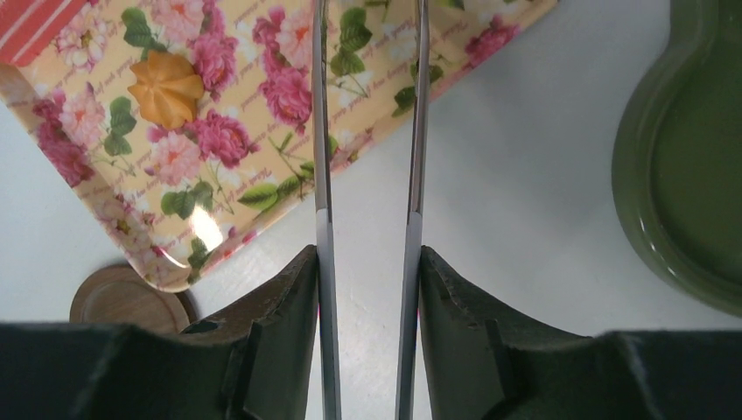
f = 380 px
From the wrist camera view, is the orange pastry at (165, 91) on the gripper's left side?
Yes.

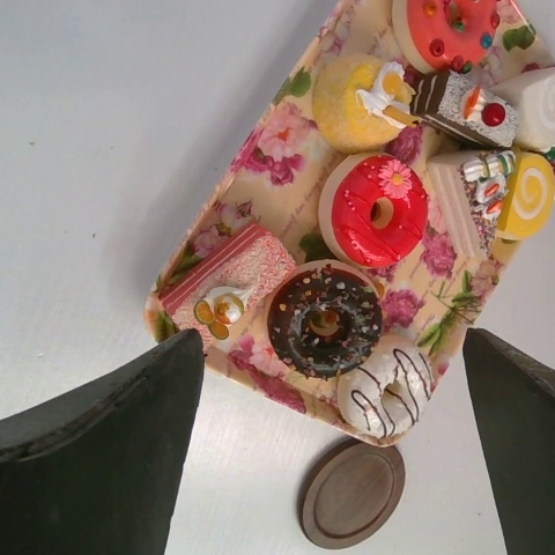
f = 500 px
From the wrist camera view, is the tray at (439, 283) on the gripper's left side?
No.

